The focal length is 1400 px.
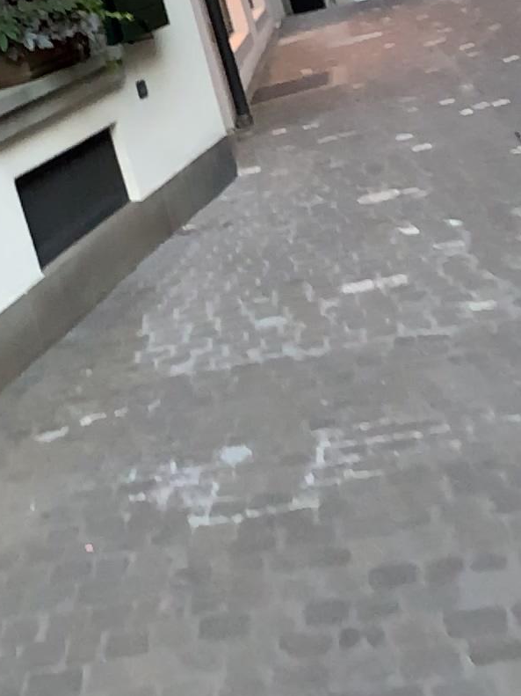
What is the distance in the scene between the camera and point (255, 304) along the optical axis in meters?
4.95

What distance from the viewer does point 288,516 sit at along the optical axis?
321 centimetres

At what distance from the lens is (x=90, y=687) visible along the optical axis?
2671 millimetres

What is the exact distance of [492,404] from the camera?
3623 millimetres

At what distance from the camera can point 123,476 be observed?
11.9 ft

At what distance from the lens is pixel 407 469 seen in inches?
131

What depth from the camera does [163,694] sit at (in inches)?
102
